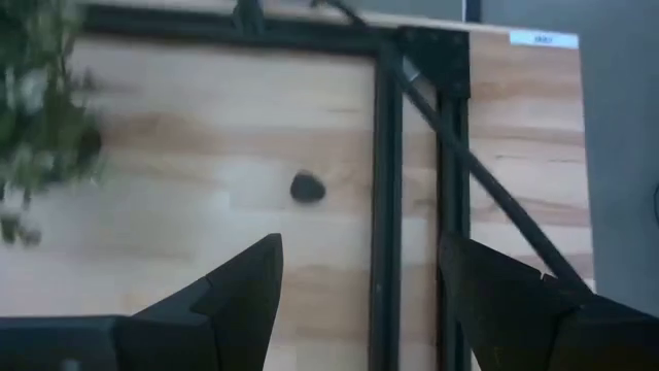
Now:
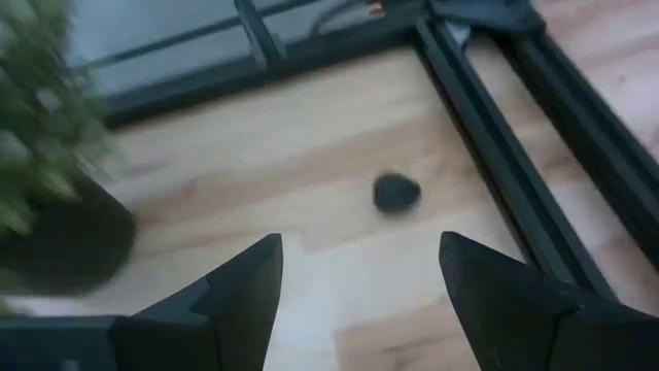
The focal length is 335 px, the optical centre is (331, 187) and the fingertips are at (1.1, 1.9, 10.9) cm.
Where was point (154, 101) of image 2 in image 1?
[132, 25]
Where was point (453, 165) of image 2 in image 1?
[357, 180]
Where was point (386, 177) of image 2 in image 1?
[304, 175]
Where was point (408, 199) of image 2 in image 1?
[314, 195]
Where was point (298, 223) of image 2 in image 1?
[230, 183]
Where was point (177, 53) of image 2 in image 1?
out of view
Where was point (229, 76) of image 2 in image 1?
[206, 30]
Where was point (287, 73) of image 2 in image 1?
[259, 45]
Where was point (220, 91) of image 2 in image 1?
[196, 37]
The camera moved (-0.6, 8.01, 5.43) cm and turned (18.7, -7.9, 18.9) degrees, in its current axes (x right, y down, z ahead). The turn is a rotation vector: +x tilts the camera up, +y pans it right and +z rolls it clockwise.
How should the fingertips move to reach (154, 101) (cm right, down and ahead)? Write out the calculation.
Same point in image 1: (132, 25)
Lens distortion: small
Without the rotation = (132, 25) rotated by (-18.7, 7.9, -18.9) degrees = (181, 205)
Shift in y = 205 - 101 = 104 px
Pixels from centre = 205 - 187 = 18 px
Depth = (focal length * move down - pixels from centre * move ahead) / shift = (335 * 8.01 - 18 * 5.43) / 104 = (2683.35 - 97.74) / 104 = 2585.61 / 104 = 24.9 cm
Right of the camera = (x - centre x) * depth / focal length = (154 - 331) * 24.9 / 335 = -13.2 cm
Down from the camera = (y - centre y) * depth / focal length = (101 - 187) * 24.9 / 335 = -6.4 cm
From the fingertips = (right, down, depth) - fingertips = (-13.2, -6.4, 24.9) - (1.1, 1.9, 10.9) = (-14.3, -8.3, 14.0) cm
If I closed now, would that point be between the fingertips? no
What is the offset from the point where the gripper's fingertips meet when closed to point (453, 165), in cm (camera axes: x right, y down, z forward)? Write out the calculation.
Same point in image 1: (357, 180)
Lens distortion: small
Without the rotation = (357, 180) rotated by (-18.7, 7.9, -18.9) degrees = (421, 275)
Shift in y = 275 - 165 = 110 px
Pixels from centre = 275 - 187 = 88 px
Depth = (focal length * move down - pixels from centre * move ahead) / shift = (335 * 8.01 - 88 * 5.43) / 110 = (2683.35 - 477.84) / 110 = 2205.51 / 110 = 20.1 cm
Right of the camera = (x - centre x) * depth / focal length = (453 - 331) * 20.1 / 335 = 7.3 cm
Down from the camera = (y - centre y) * depth / focal length = (165 - 187) * 20.1 / 335 = -1.3 cm
From the fingertips = (right, down, depth) - fingertips = (7.3, -1.3, 20.1) - (1.1, 1.9, 10.9) = (6.2, -3.2, 9.2) cm
If I closed now, would that point be between the fingertips? no
